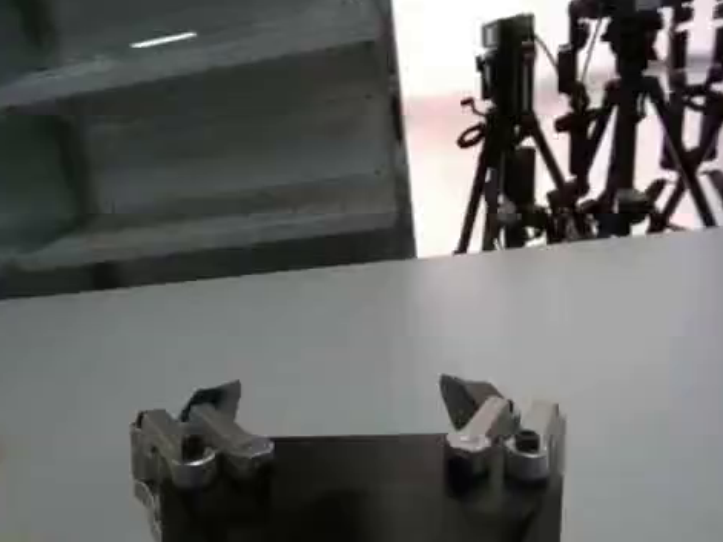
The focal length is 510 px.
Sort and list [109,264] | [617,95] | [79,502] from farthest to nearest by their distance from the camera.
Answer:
[109,264], [617,95], [79,502]

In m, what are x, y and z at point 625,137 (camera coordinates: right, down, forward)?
(0.564, -0.285, 1.125)

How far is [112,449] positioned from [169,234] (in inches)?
35.06

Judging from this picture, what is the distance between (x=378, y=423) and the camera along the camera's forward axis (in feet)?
1.056

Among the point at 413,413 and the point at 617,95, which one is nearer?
the point at 413,413

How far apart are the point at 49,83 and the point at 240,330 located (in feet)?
2.797

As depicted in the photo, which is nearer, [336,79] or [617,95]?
[617,95]

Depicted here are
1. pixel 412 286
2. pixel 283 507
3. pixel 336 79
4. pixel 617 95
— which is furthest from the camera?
pixel 336 79

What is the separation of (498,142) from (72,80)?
889 mm

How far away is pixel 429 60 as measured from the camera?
1.319m

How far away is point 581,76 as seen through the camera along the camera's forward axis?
125.5 centimetres

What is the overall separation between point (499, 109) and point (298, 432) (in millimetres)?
972

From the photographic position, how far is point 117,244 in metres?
1.139

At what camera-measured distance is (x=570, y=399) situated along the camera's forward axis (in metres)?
0.322

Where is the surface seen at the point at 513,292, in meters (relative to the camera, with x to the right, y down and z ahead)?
(0.139, 0.020, 0.477)

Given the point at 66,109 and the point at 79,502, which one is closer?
the point at 79,502

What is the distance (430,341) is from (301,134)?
1066 millimetres

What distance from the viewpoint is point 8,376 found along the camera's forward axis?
44.8cm

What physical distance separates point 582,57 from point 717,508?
124.8 centimetres

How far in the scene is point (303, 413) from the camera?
34.2 cm

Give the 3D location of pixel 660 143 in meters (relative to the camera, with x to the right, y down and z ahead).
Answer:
(0.754, -0.321, 1.329)

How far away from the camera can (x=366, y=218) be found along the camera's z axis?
1060 mm

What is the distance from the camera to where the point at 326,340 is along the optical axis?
17.21 inches
